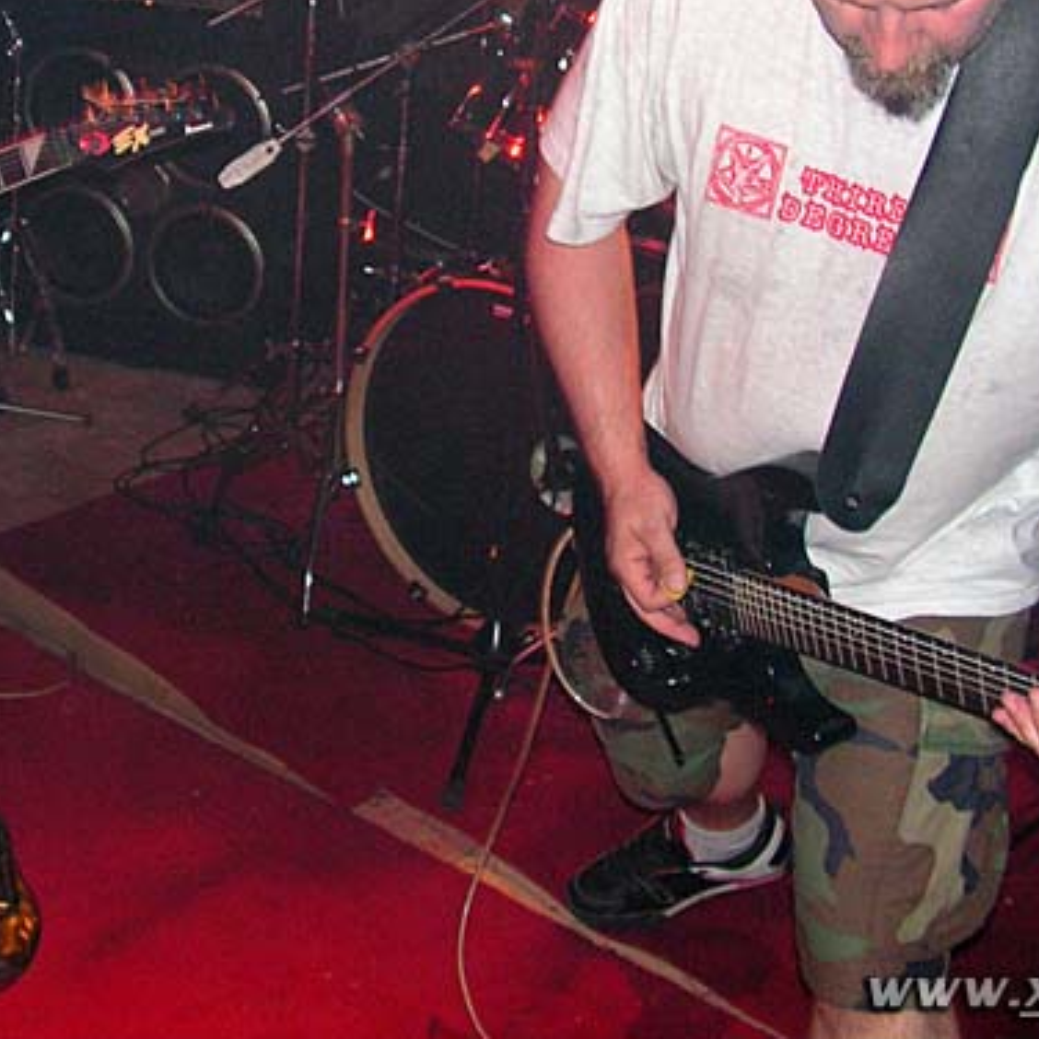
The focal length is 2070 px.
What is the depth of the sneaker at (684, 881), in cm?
278.5
